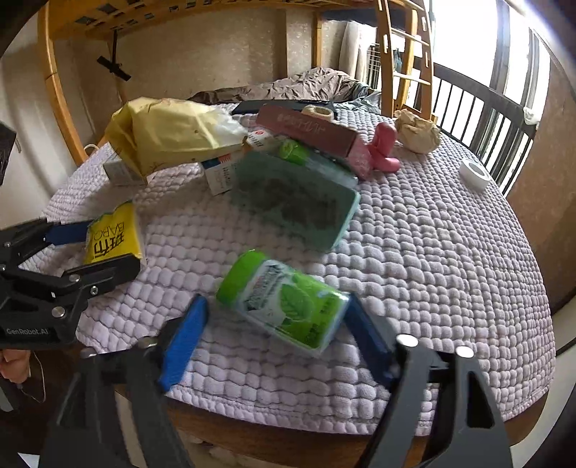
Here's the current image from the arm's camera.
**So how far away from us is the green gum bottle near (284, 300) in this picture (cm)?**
9 cm

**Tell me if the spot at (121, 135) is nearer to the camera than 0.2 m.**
Yes

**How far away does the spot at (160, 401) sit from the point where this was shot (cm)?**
5 cm

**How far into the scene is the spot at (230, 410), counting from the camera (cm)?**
8 cm

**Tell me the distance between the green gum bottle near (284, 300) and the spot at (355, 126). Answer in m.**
0.26 m

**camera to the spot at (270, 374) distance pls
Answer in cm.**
9 cm

